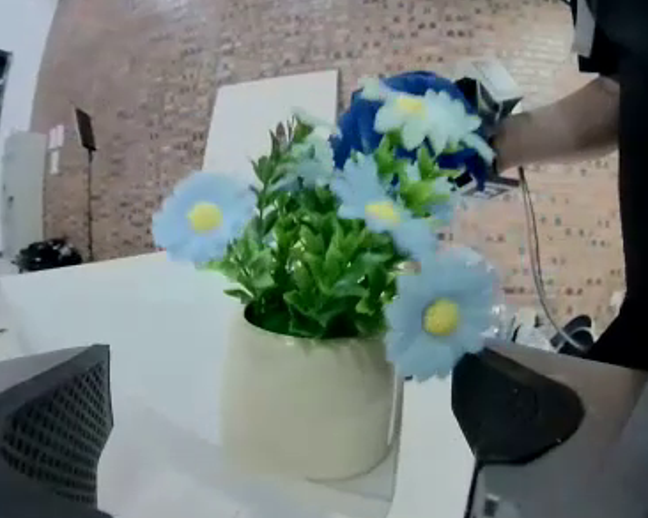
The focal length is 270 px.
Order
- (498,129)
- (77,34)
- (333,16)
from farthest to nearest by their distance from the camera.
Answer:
1. (77,34)
2. (333,16)
3. (498,129)

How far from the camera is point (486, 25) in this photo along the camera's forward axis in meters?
1.22

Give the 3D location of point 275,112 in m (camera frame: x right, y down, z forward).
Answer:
(-0.296, -0.935, 1.522)

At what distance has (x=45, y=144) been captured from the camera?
2262mm

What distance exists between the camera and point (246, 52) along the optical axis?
1559 mm

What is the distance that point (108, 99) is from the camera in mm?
1904

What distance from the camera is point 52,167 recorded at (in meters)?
2.29

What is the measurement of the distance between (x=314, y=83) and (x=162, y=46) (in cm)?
163.2

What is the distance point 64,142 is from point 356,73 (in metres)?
3.47

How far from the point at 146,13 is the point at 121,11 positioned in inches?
22.03

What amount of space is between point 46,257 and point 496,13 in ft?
14.94

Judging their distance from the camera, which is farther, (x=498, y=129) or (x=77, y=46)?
(x=77, y=46)

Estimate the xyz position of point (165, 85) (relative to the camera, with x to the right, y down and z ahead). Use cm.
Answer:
(-134.0, -146.9, 174.1)

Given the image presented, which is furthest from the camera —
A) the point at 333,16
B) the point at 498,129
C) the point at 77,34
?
the point at 77,34

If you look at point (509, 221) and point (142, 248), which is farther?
point (142, 248)

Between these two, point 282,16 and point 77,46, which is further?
point 77,46

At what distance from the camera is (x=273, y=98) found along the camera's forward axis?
152.2 centimetres

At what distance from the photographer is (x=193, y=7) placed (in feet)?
5.09

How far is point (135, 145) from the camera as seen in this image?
1909 millimetres

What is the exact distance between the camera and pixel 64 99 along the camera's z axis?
2.08 metres

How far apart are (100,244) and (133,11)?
2.62 meters

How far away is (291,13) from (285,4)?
0.352ft

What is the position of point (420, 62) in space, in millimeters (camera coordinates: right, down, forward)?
(638, -1184, 1367)
